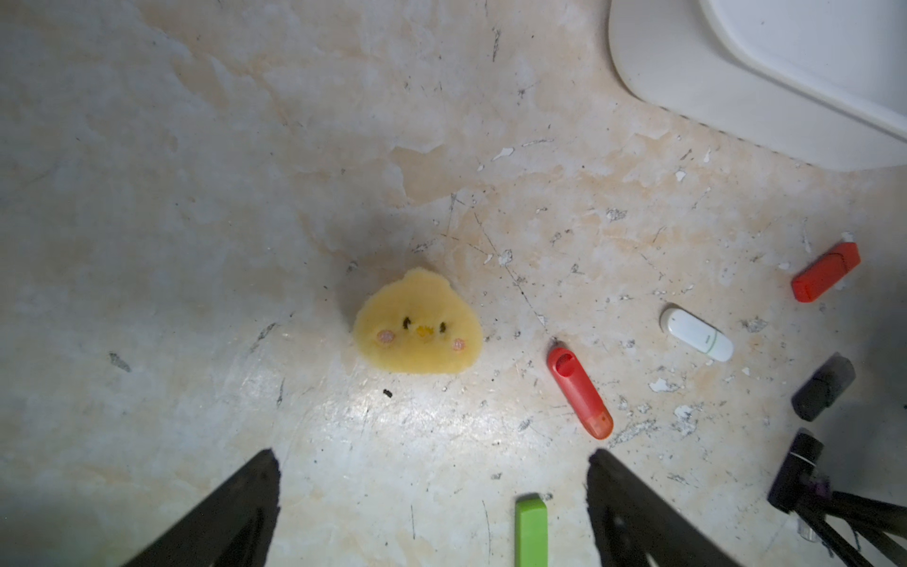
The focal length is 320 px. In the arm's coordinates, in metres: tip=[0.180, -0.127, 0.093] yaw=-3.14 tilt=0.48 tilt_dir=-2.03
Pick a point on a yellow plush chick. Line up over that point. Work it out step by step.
Yellow plush chick: pixel (417, 329)
Going straight down, the gripper lands at: (411, 373)
Error right in the picture ≈ -0.001 m
Error up in the picture ≈ 0.029 m
Picture right, in the arm's axes = (cos(yaw), sin(yaw)) = (cos(-3.14), sin(-3.14)) = (-1.000, -0.002)
Picture up, in the arm's axes = (-sin(yaw), cos(yaw)) = (0.002, -1.000)
Move = error right × picture right + error up × picture up = -0.001 × (-1.000, -0.002) + 0.029 × (0.002, -1.000) = (0.001, -0.029) m
Target = tip + move = (0.180, -0.127) + (0.001, -0.029) = (0.181, -0.156) m
Distance to move = √(0.001² + (-0.029)²) = 0.029 m
Lined up before the move (within 0.02 m)? 0.029 ≥ 0.02, so no
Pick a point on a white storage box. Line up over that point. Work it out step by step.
White storage box: pixel (789, 73)
Going straight down, the gripper lands at: (411, 373)
Error right in the picture ≈ 0.153 m
Error up in the picture ≈ 0.132 m
Picture right, in the arm's axes = (cos(yaw), sin(yaw)) = (cos(-3.14), sin(-3.14)) = (-1.000, -0.002)
Picture up, in the arm's axes = (-sin(yaw), cos(yaw)) = (0.002, -1.000)
Move = error right × picture right + error up × picture up = 0.153 × (-1.000, -0.002) + 0.132 × (0.002, -1.000) = (-0.153, -0.132) m
Target = tip + move = (0.180, -0.127) + (-0.153, -0.132) = (0.027, -0.259) m
Distance to move = √((-0.153)² + (-0.132)²) = 0.202 m
Lined up before the move (within 0.02 m)? 0.202 ≥ 0.02, so no
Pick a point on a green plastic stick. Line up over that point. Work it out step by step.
Green plastic stick: pixel (530, 509)
Going straight down, the gripper lands at: (411, 373)
Error right in the picture ≈ 0.072 m
Error up in the picture ≈ -0.083 m
Picture right, in the arm's axes = (cos(yaw), sin(yaw)) = (cos(-3.14), sin(-3.14)) = (-1.000, -0.002)
Picture up, in the arm's axes = (-sin(yaw), cos(yaw)) = (0.002, -1.000)
Move = error right × picture right + error up × picture up = 0.072 × (-1.000, -0.002) + (-0.083) × (0.002, -1.000) = (-0.072, 0.083) m
Target = tip + move = (0.180, -0.127) + (-0.072, 0.083) = (0.108, -0.044) m
Distance to move = √((-0.072)² + 0.083²) = 0.110 m
Lined up before the move (within 0.02 m)? 0.110 ≥ 0.02, so no
